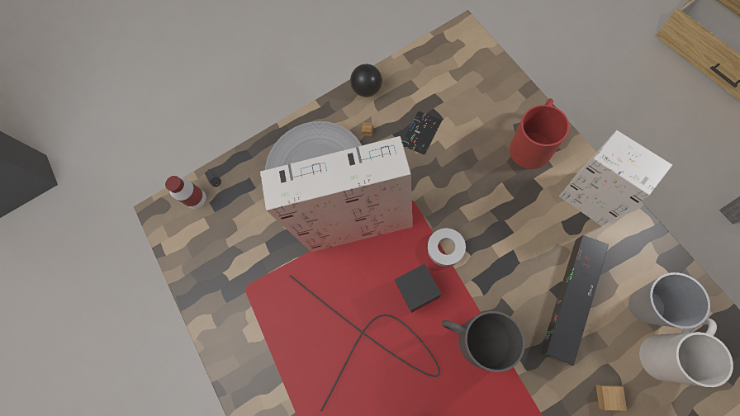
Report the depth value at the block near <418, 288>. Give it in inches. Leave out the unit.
29.0
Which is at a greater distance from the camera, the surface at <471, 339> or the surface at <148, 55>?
surface at <148, 55>
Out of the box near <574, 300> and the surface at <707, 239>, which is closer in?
box near <574, 300>
